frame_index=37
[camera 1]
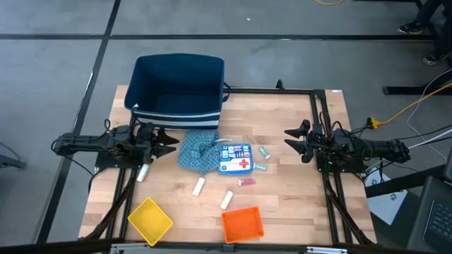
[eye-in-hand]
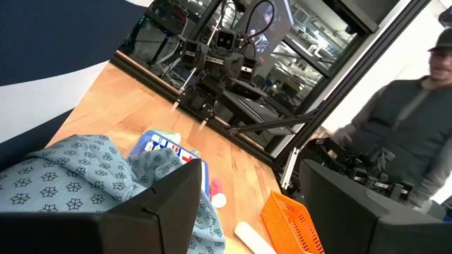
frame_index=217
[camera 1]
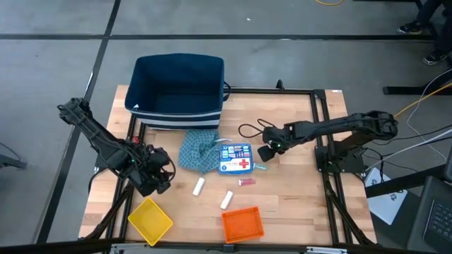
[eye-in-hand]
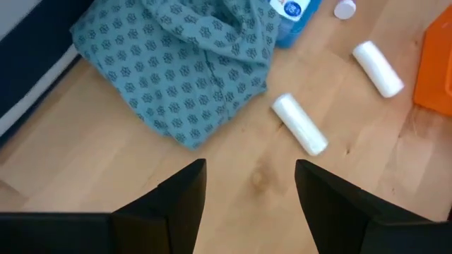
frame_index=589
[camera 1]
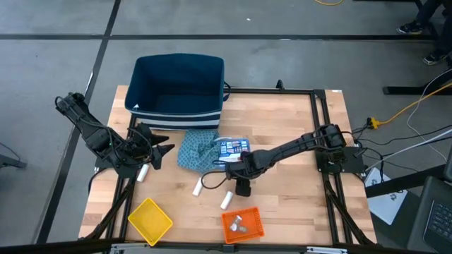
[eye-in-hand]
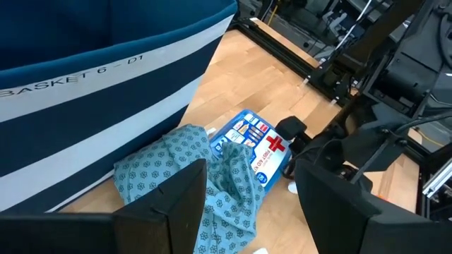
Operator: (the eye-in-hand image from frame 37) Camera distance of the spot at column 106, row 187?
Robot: 17.5 cm
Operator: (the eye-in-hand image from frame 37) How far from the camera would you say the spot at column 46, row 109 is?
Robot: 17.3 cm
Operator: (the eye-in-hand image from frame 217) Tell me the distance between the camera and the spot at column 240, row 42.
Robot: 19.0 cm
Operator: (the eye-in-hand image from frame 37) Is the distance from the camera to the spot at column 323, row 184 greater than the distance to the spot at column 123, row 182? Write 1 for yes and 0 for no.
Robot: 0
